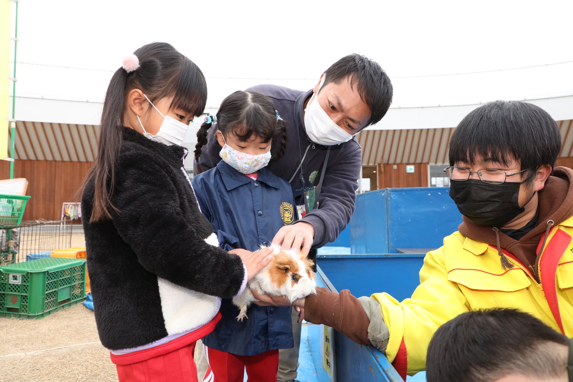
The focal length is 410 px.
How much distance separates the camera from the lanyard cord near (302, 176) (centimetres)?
106.6 centimetres
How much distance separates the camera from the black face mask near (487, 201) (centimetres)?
74.9 centimetres
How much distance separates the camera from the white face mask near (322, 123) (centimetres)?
100.0 centimetres
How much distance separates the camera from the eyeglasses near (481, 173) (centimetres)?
75.5 centimetres
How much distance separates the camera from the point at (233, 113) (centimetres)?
93.1 centimetres
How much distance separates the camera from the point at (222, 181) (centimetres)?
91.2 centimetres
